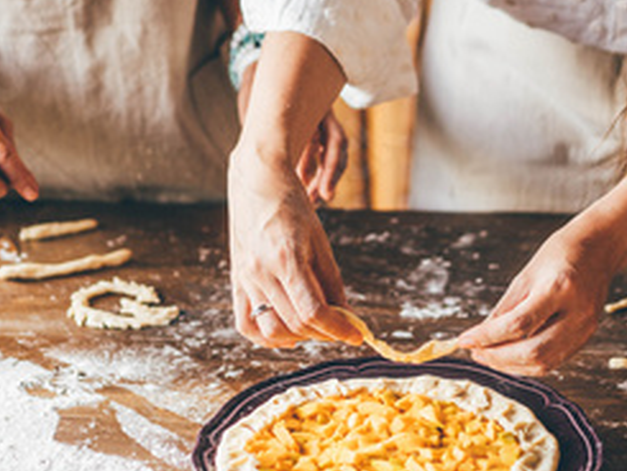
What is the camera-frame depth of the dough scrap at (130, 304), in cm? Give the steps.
Edge pixels: (67, 310), (180, 310)
True span across the view: about 16.3 cm
Apparent span = 180 - 67 = 113 px
Focal length: about 1130 px
Distance = focal length * true span / apparent span = 1130 * 16.3 / 113 = 163.0 cm
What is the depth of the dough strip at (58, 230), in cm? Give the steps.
Edge pixels: (17, 235), (98, 224)
True span across the view: about 13.6 cm
Apparent span = sqrt((98 - 17)^2 + (235 - 224)^2) = 82 px
Distance = focal length * true span / apparent span = 1130 * 13.6 / 82 = 187.4 cm
